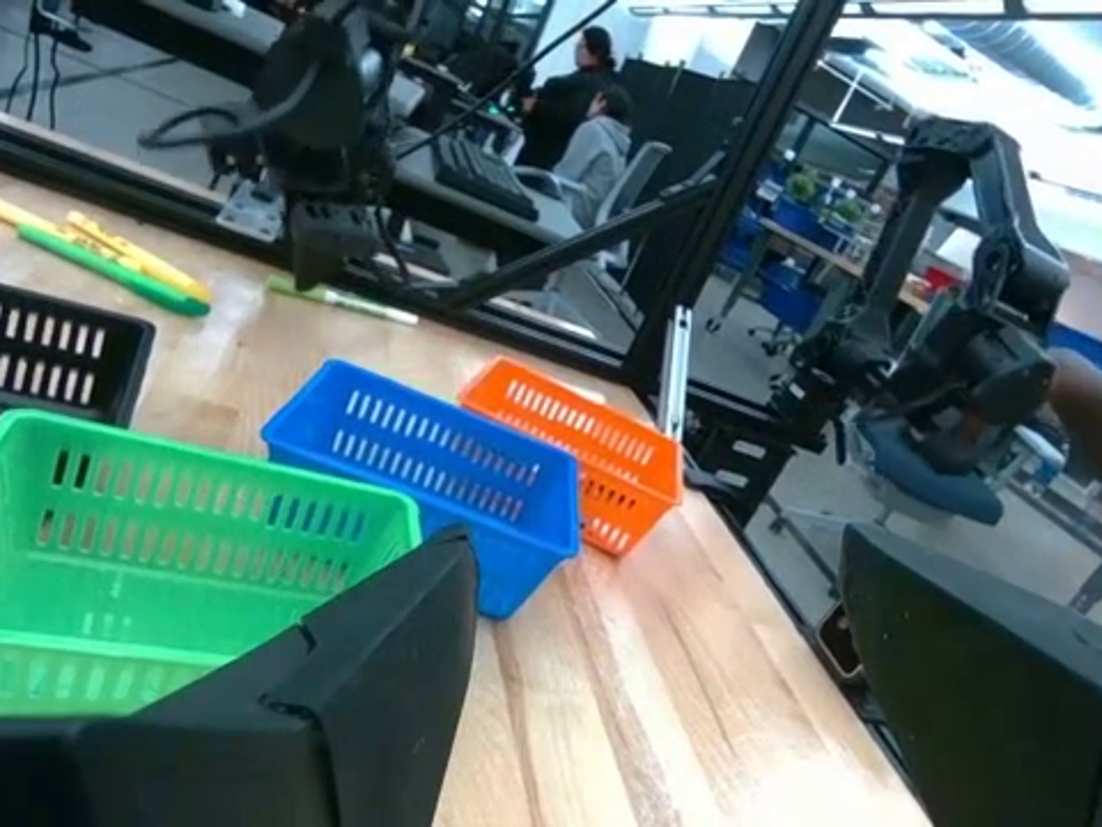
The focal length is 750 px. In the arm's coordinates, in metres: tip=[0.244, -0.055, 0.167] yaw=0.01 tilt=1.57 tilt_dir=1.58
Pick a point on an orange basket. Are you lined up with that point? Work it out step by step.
Orange basket: at (639, 492)
Spot straight below the gripper: below the picture
Offset right in the picture ≈ 0.080 m
Offset up in the picture ≈ 0.322 m
Picture right, in the arm's axes = (cos(yaw), sin(yaw)) = (cos(0.01), sin(0.01)) = (1.000, 0.010)
Picture up, in the arm's axes = (-sin(yaw), cos(yaw)) = (-0.010, 1.000)
Move = offset right × picture right + offset up × picture up = 0.080 × (1.000, 0.010) + 0.322 × (-0.010, 1.000) = (0.077, 0.323) m
Goal = tip + move = (0.244, -0.055) + (0.077, 0.323) = (0.321, 0.268) m
Distance to move = √(0.077² + 0.323²) = 0.332 m
Lined up (within 0.02 m)? 0.332 ≥ 0.02, so no
